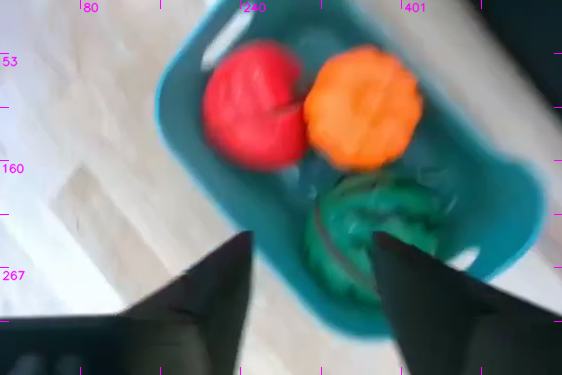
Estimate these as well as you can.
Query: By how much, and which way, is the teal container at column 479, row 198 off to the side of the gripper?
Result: 81mm to the right.
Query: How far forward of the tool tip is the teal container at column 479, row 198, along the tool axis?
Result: 49mm.
